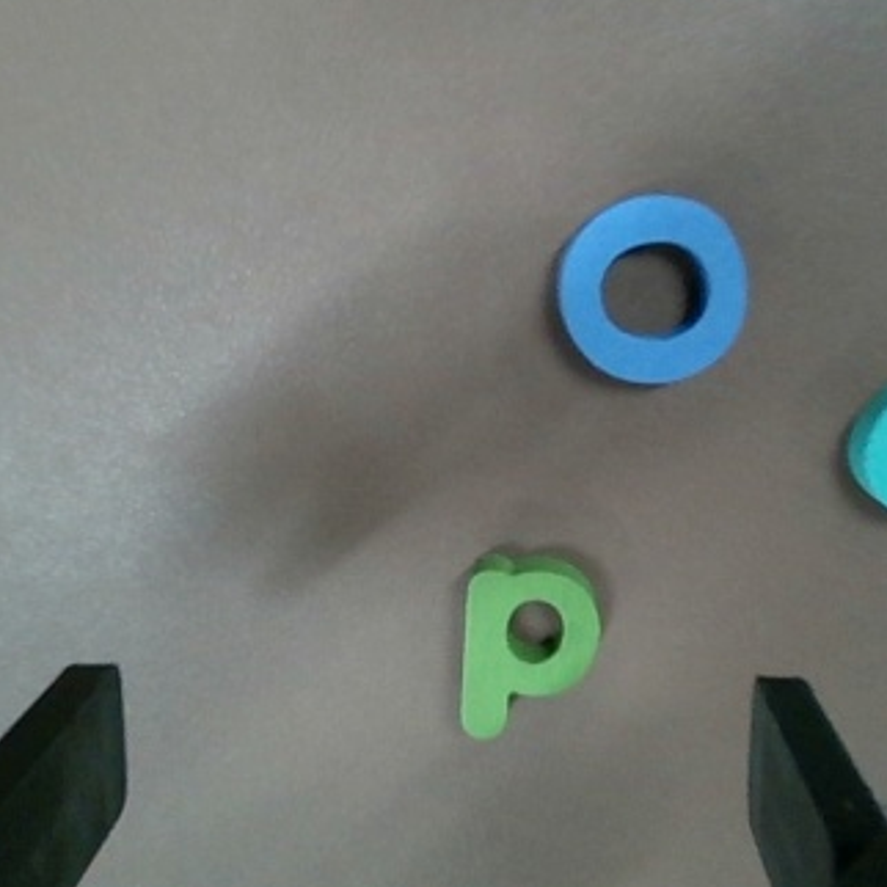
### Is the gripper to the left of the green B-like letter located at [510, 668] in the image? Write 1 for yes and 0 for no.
1

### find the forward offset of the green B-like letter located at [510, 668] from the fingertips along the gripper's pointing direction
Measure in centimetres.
2.9

